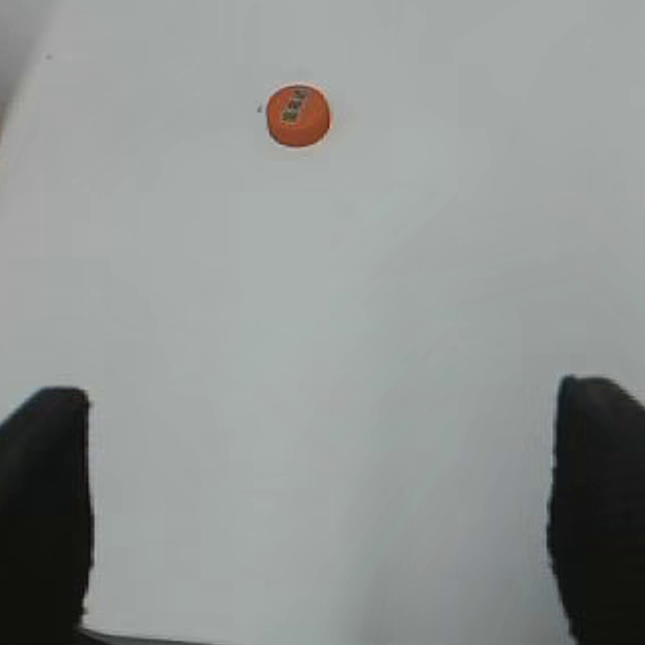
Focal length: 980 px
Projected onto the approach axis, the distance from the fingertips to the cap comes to 0.332 m.
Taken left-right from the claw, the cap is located 0.008 m left.
